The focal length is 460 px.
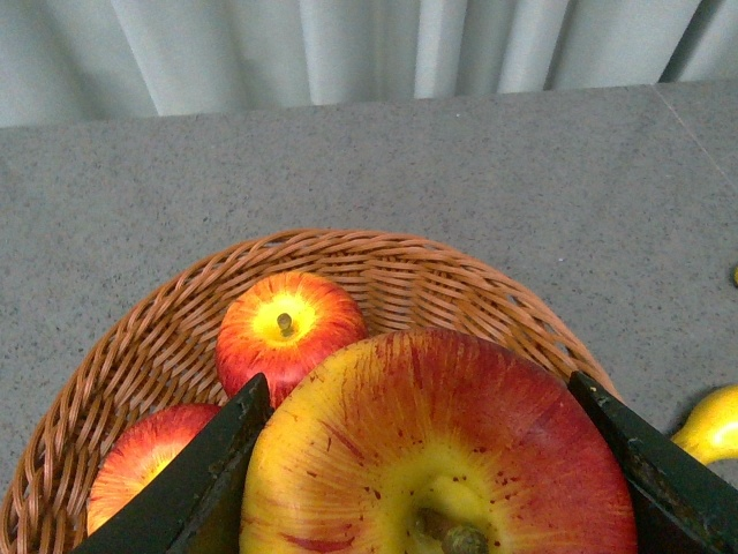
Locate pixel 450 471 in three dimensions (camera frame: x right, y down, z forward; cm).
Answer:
(1.3, 2.9, 7.1)

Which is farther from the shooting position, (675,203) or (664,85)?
(664,85)

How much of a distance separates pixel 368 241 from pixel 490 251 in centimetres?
12.0

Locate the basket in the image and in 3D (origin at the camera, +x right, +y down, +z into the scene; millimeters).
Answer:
(381, 260), at (6, -12, 241)

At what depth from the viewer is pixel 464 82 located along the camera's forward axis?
456mm

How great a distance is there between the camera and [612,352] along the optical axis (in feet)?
0.905

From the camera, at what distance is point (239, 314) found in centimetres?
20.0

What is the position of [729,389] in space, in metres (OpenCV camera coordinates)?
(0.185, 0.054, 0.233)

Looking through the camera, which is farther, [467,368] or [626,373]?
[626,373]

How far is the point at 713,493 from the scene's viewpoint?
6.6cm

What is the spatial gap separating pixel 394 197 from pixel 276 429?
0.295m

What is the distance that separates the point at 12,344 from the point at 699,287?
443 millimetres

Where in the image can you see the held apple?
(438, 450)

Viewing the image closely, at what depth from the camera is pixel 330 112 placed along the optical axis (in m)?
0.429

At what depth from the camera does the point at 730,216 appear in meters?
0.344

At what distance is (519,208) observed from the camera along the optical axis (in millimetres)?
348

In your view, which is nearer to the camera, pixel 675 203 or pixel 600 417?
pixel 600 417

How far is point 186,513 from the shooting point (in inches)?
2.41
